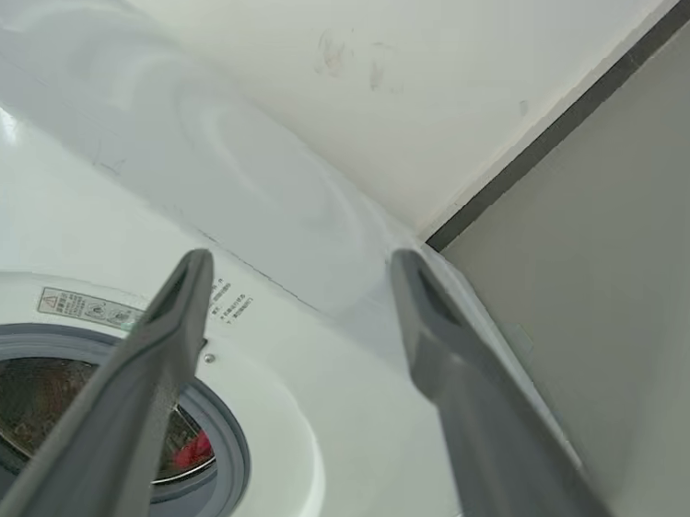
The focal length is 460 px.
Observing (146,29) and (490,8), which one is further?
(490,8)

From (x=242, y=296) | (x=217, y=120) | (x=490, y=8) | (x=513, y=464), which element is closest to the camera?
(x=513, y=464)

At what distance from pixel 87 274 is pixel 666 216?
74.2 cm

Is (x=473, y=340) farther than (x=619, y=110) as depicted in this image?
No

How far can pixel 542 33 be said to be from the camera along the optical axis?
2.758 ft

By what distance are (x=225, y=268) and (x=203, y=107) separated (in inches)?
11.24

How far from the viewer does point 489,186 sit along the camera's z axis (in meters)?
0.983

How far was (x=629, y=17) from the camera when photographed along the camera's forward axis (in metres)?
0.839

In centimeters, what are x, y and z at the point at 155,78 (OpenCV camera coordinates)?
(-20.7, -19.7, 47.0)

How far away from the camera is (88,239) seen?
0.297 meters

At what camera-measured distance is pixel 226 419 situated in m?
0.426

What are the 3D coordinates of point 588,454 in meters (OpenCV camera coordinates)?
(0.290, 0.235, 0.583)

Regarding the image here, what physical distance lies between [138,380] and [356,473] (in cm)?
42.1

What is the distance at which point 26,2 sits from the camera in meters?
0.367

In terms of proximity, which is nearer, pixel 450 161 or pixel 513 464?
pixel 513 464

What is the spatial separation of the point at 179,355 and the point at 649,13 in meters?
1.046

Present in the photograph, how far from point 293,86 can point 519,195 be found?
0.504m

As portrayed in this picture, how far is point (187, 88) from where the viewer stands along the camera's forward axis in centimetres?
53.1

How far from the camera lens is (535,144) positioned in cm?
94.0

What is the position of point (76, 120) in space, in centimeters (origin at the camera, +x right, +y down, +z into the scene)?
(-18.4, -9.5, 29.2)

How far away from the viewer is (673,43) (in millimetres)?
856

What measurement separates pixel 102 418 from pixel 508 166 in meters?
0.987

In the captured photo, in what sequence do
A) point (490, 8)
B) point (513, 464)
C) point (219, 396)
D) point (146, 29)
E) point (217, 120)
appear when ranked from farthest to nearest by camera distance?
1. point (490, 8)
2. point (146, 29)
3. point (217, 120)
4. point (219, 396)
5. point (513, 464)
